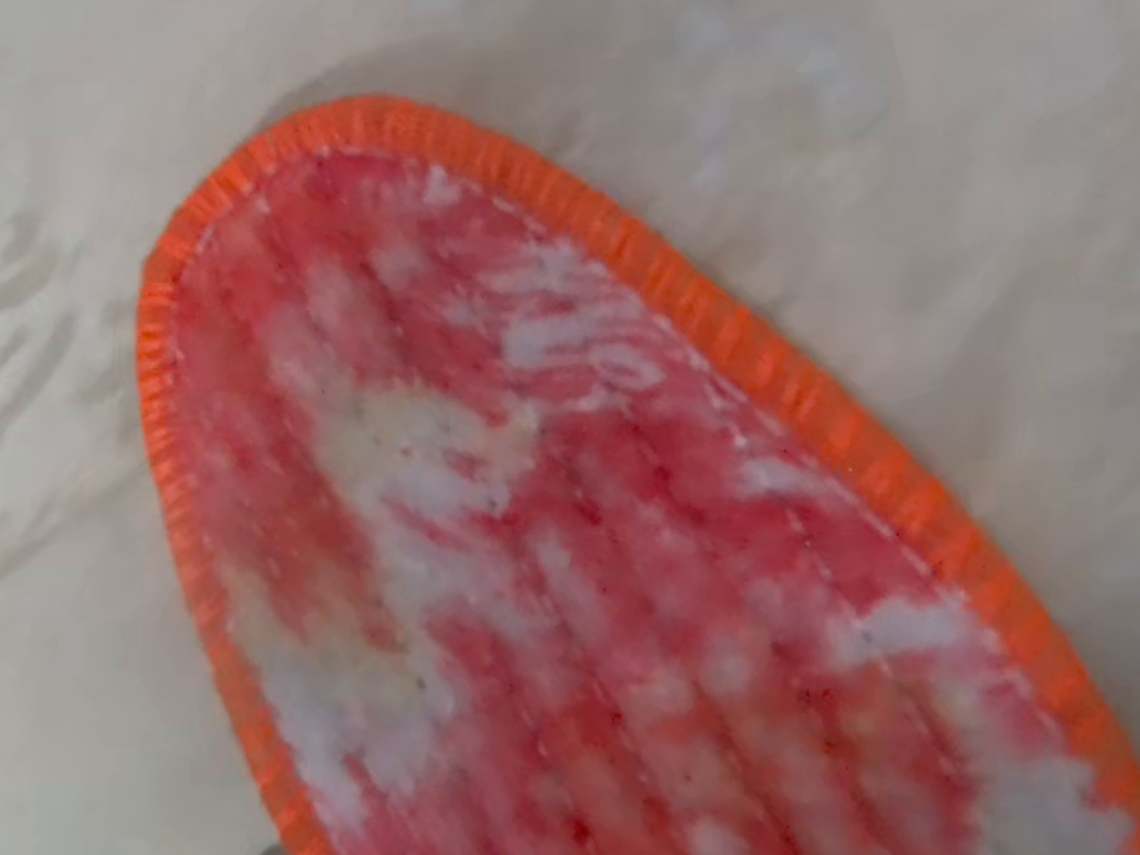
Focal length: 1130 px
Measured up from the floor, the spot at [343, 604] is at 0.0 centimeters.
